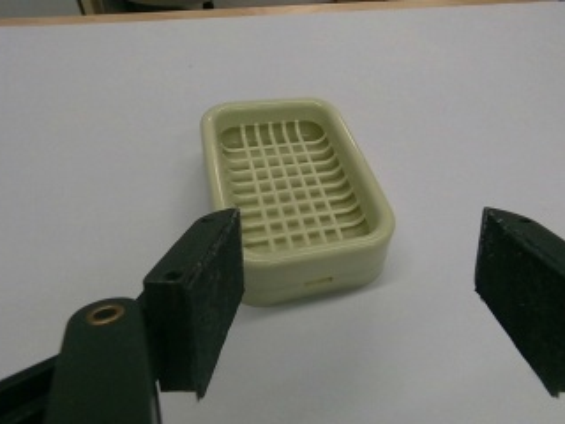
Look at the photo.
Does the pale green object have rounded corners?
Yes, its corners are rounded.
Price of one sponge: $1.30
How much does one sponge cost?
$1.30
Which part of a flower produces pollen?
The anther (part of the stamen)
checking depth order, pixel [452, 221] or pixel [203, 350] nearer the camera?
It looks like pixel [203, 350] is nearer.
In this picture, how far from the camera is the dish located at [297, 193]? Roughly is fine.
8 inches.
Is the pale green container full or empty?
Empty
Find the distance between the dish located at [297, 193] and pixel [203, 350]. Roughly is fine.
The distance is about 6 inches.
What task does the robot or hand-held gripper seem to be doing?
It seems to be reaching to pick up the pale green soap dish.
